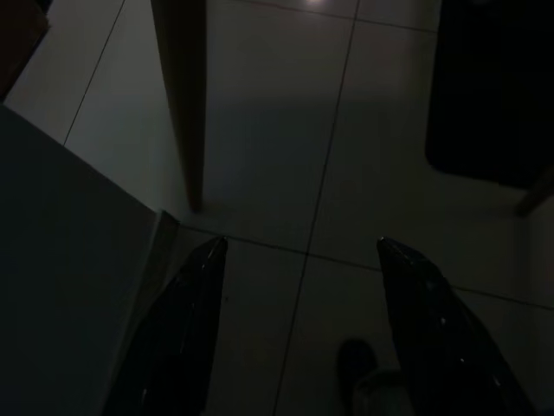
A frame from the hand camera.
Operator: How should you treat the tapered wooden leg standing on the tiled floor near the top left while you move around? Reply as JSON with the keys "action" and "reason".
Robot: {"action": "steer around it without bumping or pulling it", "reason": "it appears to be supporting a piece of furniture"}
Operator: distance from camera to the surface leg at (182, 95) in cm? Return JSON.
Robot: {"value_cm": 40.2}
Operator: In this image, is the spot at pixel (191, 259) over 7 centimeters away from the camera? Return JSON.
Robot: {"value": true}
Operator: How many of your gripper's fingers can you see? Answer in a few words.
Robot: Two fingers
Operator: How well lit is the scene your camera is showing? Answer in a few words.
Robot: Very dim and underexposed
